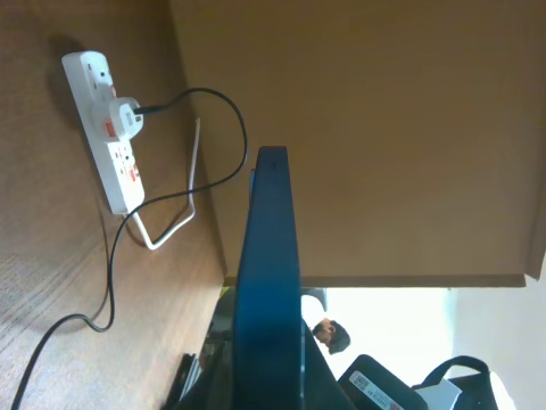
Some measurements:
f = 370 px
What distance separates the surface at x=249, y=58 from the camera? Tell me briefly.
The surface at x=249, y=58 appears at a camera distance of 78.8cm.
How far away does the surface at x=134, y=37 sit from the point where this was shot? Answer in a sentence.
The picture puts the surface at x=134, y=37 at a depth of 60.4cm.
Distance of the surface at x=399, y=265 from the lens? Answer in a sentence.
Looking through the camera, the surface at x=399, y=265 is about 96.7cm away.
does the surface at x=76, y=172 exceed 30cm in distance from the camera
Yes.
Give the depth of the surface at x=191, y=120 relative to the camera. Answer in a sentence.
The z-distance from the camera to the surface at x=191, y=120 is 83.1cm.
Distance of the surface at x=365, y=50 from the lens? Answer in a sentence.
In camera coordinates, the surface at x=365, y=50 has a depth of 75.7cm.
Camera-to-surface at x=283, y=48 range? Tell me briefly.
The camera is separated from the surface at x=283, y=48 by 77.2cm.
